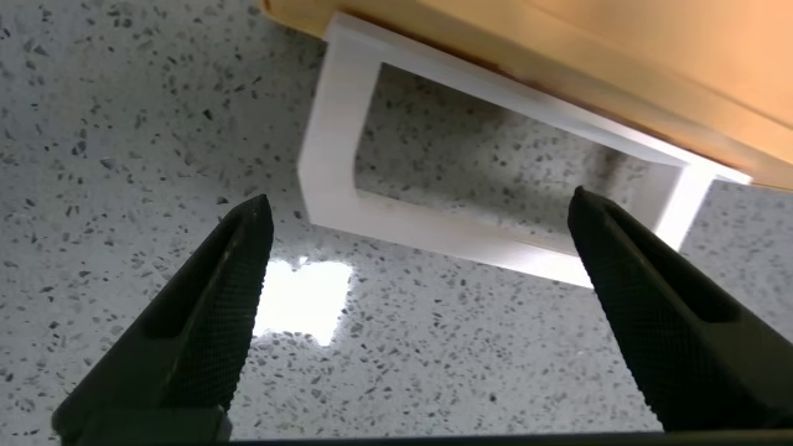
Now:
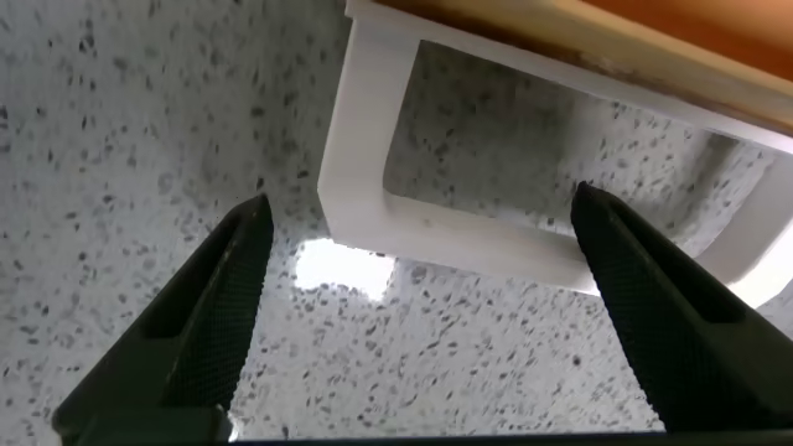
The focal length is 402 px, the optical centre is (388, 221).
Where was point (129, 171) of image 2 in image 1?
[106, 250]
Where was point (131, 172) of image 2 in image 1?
[108, 251]
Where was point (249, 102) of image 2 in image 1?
[215, 193]
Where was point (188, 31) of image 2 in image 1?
[167, 139]
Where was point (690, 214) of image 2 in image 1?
hidden
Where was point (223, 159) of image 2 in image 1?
[191, 238]
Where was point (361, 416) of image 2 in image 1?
out of view
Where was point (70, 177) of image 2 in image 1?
[50, 256]
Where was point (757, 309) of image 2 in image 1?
hidden
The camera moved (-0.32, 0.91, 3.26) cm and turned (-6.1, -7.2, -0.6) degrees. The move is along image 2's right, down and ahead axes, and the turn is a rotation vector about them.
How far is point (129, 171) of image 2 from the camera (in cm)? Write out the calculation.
In image 1: (106, 250)
Lens distortion: small
Corrected for the turn = (106, 250) rotated by (6.1, 7.2, 0.6) degrees = (176, 204)
Shift in x = 176 - 129 = 47 px
Pixels from centre = 176 - 388 = -212 px
Depth = (focal length · move right - pixels from centre · move ahead) / shift = (402 · (-0.32) - (-212) · 3.26) / 47 = (-128.64 - (-691.12)) / 47 = 562.48 / 47 = 12.0 cm
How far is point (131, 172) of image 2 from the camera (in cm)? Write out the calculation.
In image 1: (108, 251)
Lens distortion: small
Corrected for the turn = (108, 251) rotated by (6.1, 7.2, 0.6) degrees = (178, 205)
Shift in x = 178 - 131 = 47 px
Pixels from centre = 178 - 388 = -210 px
Depth = (focal length · move right - pixels from centre · move ahead) / shift = (402 · (-0.32) - (-210) · 3.26) / 47 = (-128.64 - (-684.6)) / 47 = 555.96 / 47 = 11.8 cm
